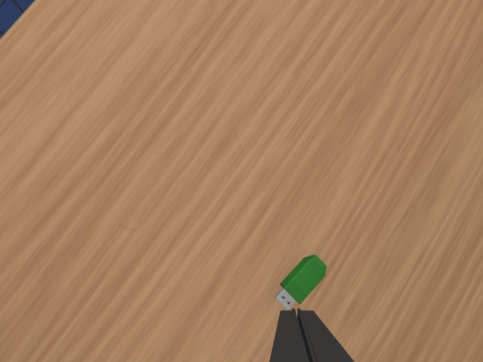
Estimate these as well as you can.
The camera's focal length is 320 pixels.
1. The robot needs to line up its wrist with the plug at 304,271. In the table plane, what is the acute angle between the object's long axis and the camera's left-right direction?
About 44 degrees
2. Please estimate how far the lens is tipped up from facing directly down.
About 11 degrees
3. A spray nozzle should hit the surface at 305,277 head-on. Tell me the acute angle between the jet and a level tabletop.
About 90 degrees
